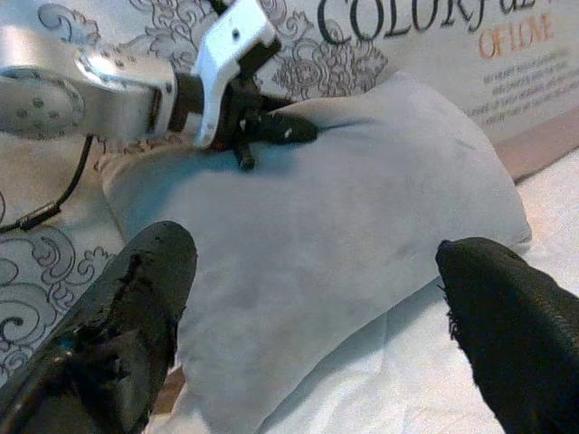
Q1. Find the distance between the surface at (486, 147) and the surface at (544, 171). Report lengths in m.
A1. 0.303 m

Q2. Let me know the depth of the surface at (258, 319). Report lengths in m.
A2. 0.262 m

Q3. distance from camera to the surface at (544, 171)? Report lengths in m.
A3. 0.610 m

Q4. Can you tell how far the surface at (404, 56) is from the camera? Report lengths in m.
A4. 0.483 m

Q5. What distance is there between the surface at (258, 319) and the surface at (404, 56)? Report lengths in m.
A5. 0.400 m

Q6. How far is the surface at (409, 254) from me, looking through this camera? Report lengths in m.
A6. 0.314 m

Q7. Any idea how far the surface at (409, 254) is from the surface at (306, 56)? Report lengths in m.
A7. 0.259 m

